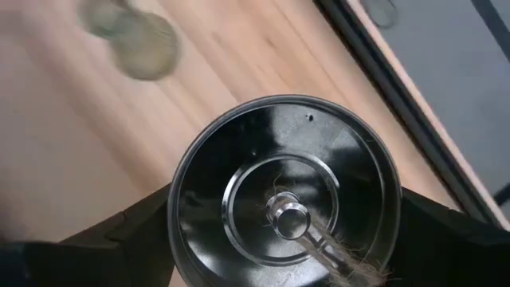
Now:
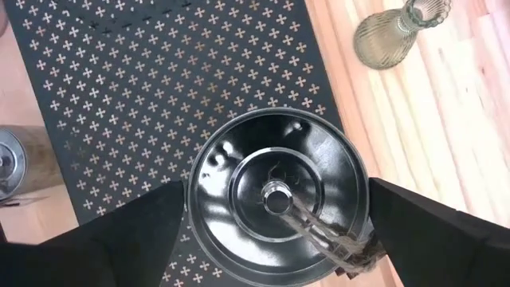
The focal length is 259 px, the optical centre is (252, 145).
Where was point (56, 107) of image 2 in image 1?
out of view
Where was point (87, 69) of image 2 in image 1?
out of view
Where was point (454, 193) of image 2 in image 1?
hidden
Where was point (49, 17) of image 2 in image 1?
out of view
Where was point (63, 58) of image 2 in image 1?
out of view
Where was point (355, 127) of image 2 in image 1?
[155, 152]
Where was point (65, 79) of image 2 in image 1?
out of view
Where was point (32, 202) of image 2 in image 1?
out of view
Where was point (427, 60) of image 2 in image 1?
[205, 50]
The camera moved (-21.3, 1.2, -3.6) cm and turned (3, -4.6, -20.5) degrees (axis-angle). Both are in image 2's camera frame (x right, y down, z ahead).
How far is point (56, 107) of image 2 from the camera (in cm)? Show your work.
In image 1: out of view, so can't triangulate
Depth by eye ≈ 19.7 cm
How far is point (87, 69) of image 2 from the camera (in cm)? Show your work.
In image 1: out of view, so can't triangulate
Depth by eye ≈ 19.5 cm
